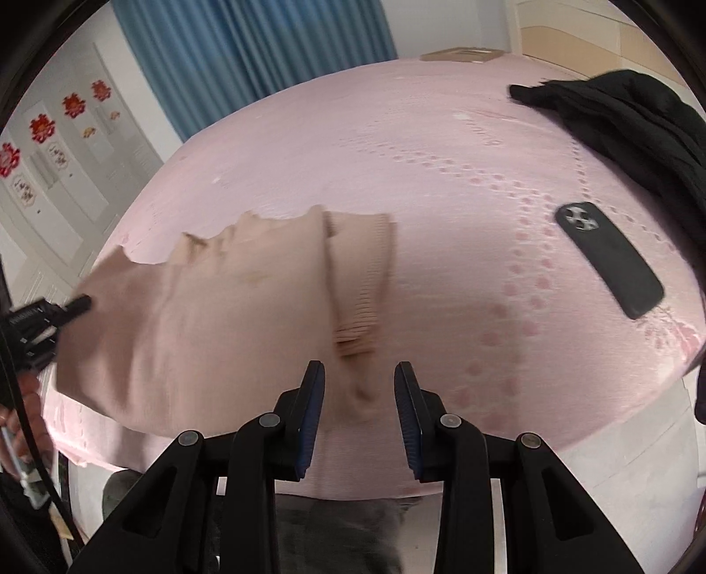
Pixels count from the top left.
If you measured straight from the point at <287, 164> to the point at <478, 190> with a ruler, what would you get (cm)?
30.9 cm

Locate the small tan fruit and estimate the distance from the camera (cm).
Can't see any small tan fruit

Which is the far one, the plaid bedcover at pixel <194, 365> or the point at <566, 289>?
Not found

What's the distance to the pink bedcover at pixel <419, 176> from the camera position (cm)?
28.5 cm

